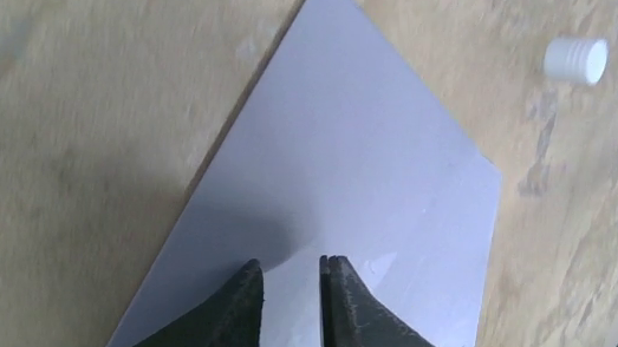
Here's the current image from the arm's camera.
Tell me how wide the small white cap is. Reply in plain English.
I'd say 1.1 inches.
